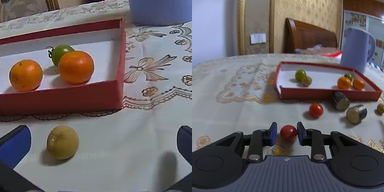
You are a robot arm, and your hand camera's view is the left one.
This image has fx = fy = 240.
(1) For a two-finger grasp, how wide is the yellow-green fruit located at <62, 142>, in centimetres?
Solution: 2.6 centimetres
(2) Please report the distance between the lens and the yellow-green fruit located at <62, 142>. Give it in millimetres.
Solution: 179 millimetres
